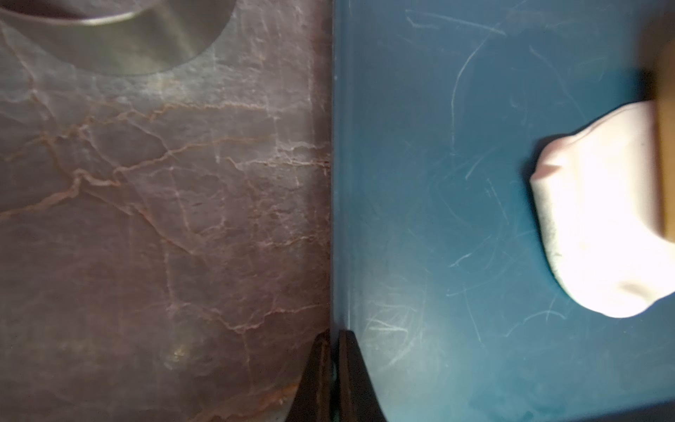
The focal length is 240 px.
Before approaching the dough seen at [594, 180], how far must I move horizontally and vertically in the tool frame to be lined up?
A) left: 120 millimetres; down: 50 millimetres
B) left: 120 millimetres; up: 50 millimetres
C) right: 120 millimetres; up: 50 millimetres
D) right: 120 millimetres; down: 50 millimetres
C)
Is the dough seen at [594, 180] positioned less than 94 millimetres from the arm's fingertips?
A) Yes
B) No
B)
